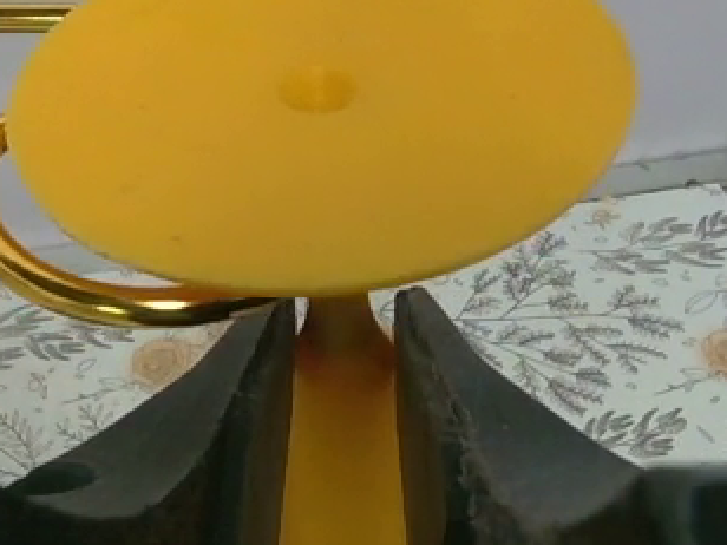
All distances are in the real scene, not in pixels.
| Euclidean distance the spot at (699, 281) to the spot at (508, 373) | 37.6 cm. |
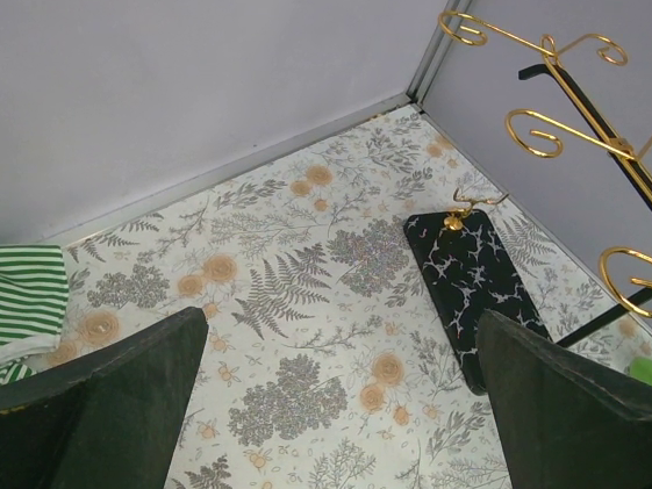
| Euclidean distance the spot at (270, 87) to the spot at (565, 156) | 47.5 cm. |
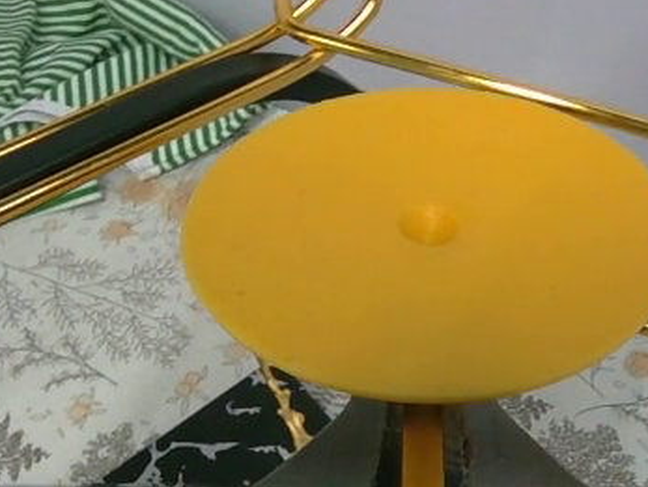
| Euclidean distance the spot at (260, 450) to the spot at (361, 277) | 31.6 cm. |
